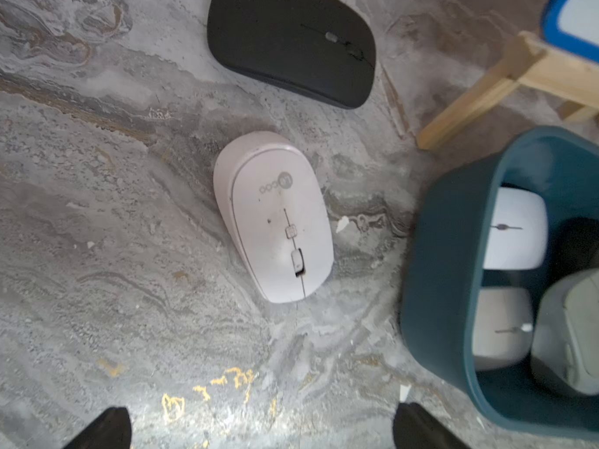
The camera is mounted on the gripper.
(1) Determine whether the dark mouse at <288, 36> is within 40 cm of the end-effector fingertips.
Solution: yes
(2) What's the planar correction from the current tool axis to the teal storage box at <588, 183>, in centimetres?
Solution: right 22.4, up 3.4
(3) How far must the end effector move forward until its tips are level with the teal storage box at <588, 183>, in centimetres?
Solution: 13.5
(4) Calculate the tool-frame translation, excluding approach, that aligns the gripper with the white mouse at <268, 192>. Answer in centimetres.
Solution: right 0.3, up 4.1
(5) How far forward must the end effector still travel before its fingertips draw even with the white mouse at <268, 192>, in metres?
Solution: 0.091
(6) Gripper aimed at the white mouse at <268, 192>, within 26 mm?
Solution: no
